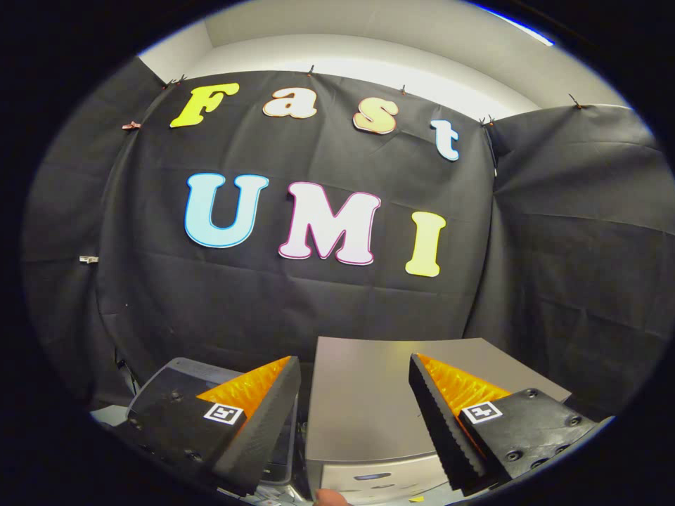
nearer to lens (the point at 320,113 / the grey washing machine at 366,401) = grey washing machine at 366,401
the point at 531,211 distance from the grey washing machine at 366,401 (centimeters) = 96
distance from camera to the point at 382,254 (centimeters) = 87
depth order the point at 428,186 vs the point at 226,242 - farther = point at 428,186
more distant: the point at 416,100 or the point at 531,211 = point at 416,100
